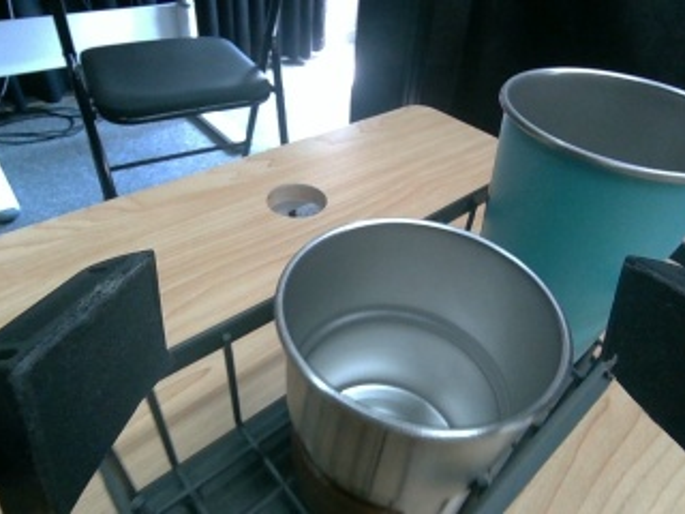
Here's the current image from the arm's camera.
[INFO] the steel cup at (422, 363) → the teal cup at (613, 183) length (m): 0.09
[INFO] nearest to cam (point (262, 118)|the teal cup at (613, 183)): teal cup at (613, 183)
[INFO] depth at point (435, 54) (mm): 1432
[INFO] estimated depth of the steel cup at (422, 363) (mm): 181
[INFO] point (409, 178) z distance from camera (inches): 17
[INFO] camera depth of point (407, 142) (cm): 48
